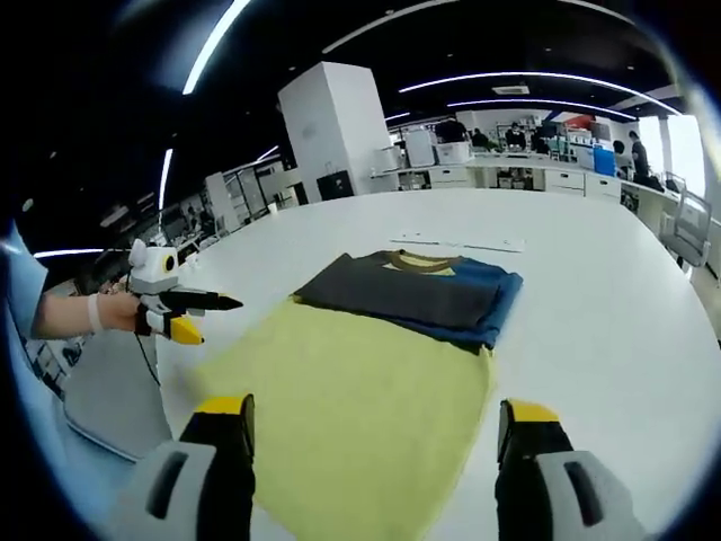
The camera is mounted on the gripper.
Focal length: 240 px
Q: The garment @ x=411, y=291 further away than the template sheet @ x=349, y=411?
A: yes
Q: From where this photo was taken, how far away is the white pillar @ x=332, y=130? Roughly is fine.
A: 234 centimetres
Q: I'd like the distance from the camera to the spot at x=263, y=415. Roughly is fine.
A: 21 centimetres
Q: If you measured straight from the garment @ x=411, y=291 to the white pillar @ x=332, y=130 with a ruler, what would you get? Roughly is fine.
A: 279 centimetres
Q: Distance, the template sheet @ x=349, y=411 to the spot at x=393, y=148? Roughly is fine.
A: 265 centimetres
